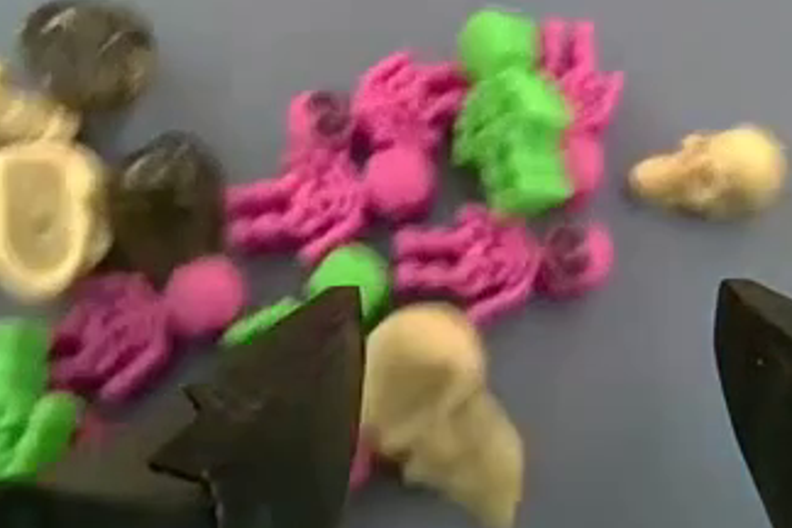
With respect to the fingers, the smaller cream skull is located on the right.
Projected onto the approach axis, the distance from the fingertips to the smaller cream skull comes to 31 mm.
